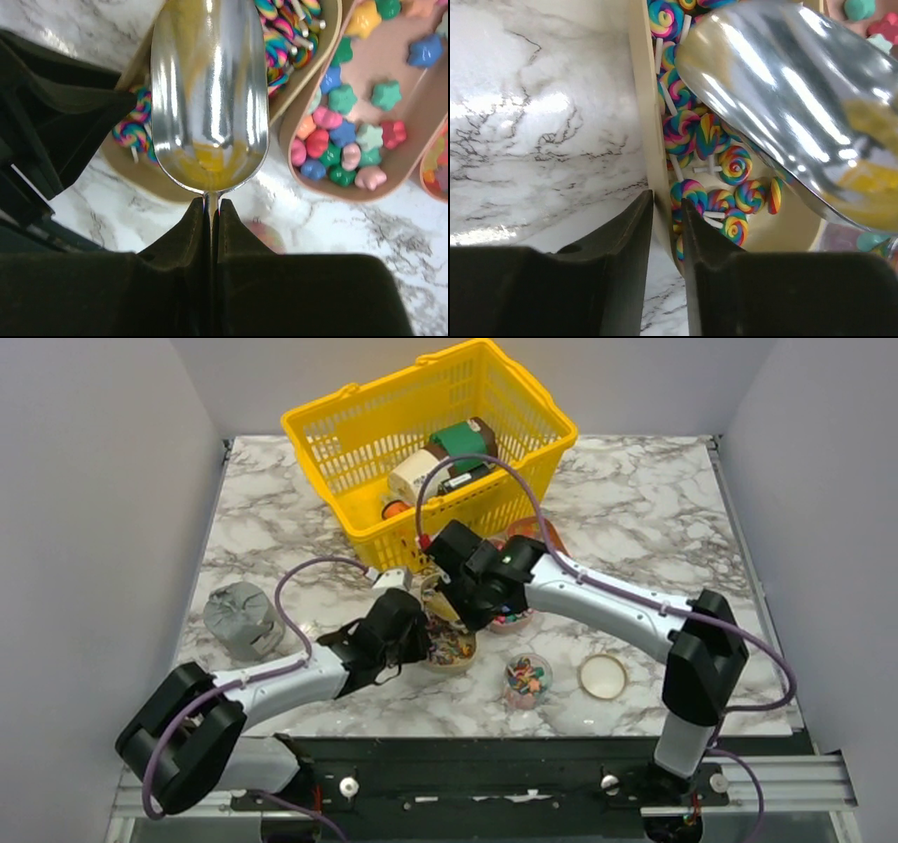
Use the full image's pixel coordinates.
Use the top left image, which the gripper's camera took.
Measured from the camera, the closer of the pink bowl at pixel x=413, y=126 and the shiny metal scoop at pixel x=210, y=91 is the shiny metal scoop.
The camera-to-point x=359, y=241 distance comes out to 29.3 cm.
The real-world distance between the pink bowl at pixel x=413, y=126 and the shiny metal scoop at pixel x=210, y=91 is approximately 19.3 cm.
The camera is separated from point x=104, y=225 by 27.7 cm.
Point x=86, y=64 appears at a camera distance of 16.8 cm.
